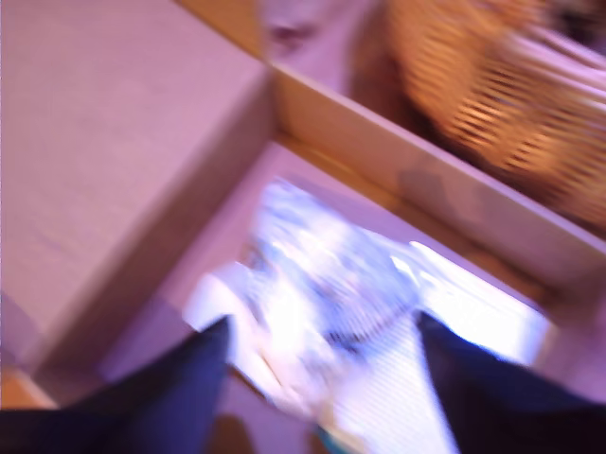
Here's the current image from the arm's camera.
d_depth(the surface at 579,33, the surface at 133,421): 22.3 centimetres
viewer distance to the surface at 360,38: 33.1 centimetres
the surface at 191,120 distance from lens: 22.6 centimetres
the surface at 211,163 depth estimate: 23.4 centimetres
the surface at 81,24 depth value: 23.8 centimetres
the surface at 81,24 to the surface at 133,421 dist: 23.8 centimetres
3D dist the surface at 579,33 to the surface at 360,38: 15.5 centimetres
